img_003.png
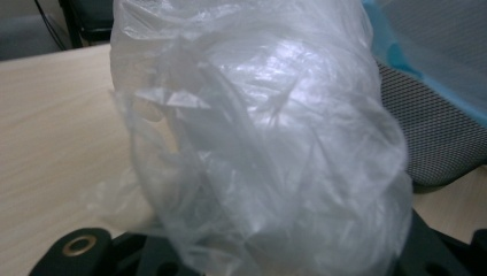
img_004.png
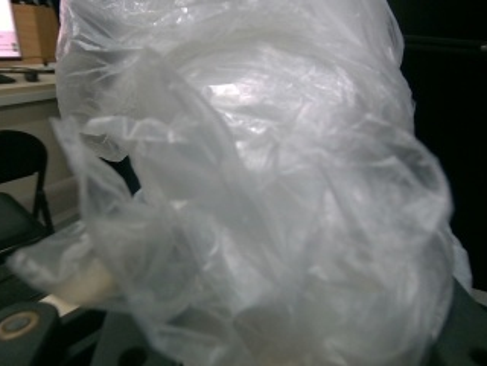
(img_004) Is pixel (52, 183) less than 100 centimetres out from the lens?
no

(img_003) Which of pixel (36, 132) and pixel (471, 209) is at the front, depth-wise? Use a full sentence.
Looking at pixel (36, 132) and pixel (471, 209), what sits nearer the lens is pixel (36, 132).

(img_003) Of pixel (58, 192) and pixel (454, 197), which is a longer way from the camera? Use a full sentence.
Measured from the camera, the farther of pixel (58, 192) and pixel (454, 197) is pixel (454, 197).

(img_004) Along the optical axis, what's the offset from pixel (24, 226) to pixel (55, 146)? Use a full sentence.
Relative to pixel (24, 226), pixel (55, 146) is further back by 68.8 centimetres.

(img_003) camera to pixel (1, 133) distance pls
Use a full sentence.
Pixel (1, 133) lies at roughly 22.8 centimetres from the camera.

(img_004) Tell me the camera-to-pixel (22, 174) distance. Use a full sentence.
The estimated depth of pixel (22, 174) from the camera is 94.7 centimetres.

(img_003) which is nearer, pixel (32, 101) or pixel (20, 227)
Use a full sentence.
Comparing how far pixel (32, 101) and pixel (20, 227) are from the camera, the nearer is pixel (20, 227).

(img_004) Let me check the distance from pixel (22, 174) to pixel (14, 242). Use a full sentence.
The distance separating pixel (22, 174) and pixel (14, 242) is roughly 21.7 centimetres.

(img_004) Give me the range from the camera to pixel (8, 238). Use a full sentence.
Pixel (8, 238) sits 97.7 centimetres from the camera.

